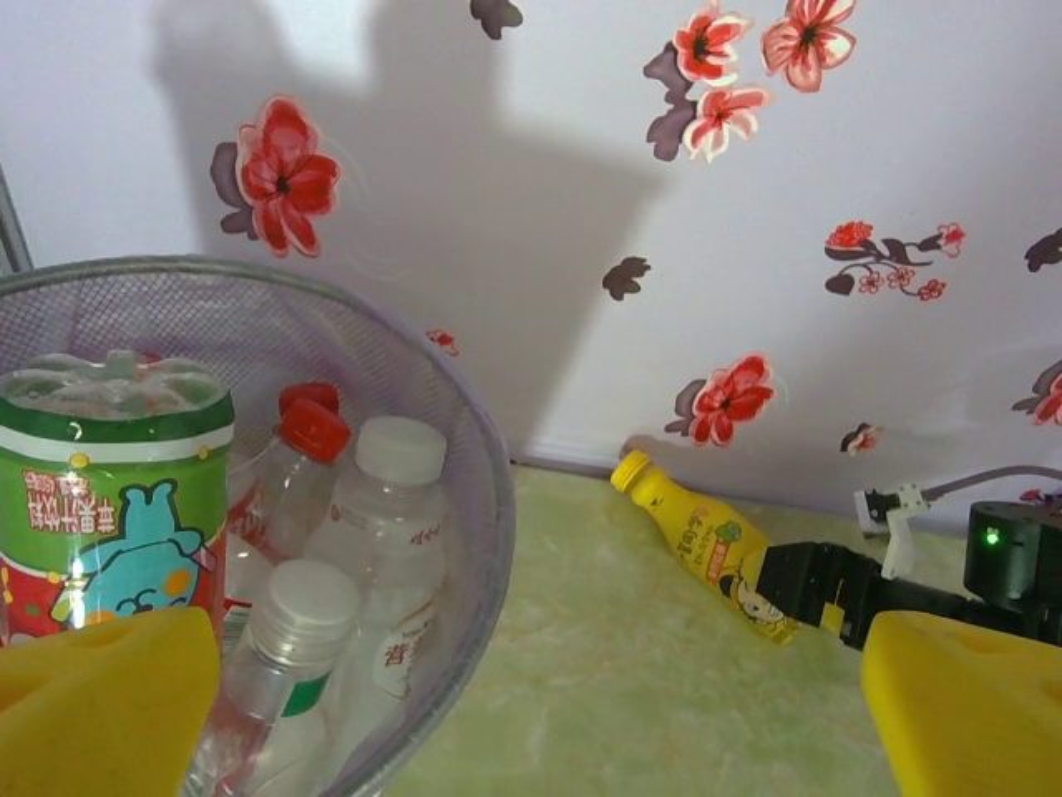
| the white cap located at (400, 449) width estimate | 4 cm |
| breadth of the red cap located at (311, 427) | 3 cm |
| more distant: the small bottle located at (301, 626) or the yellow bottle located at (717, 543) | the yellow bottle |
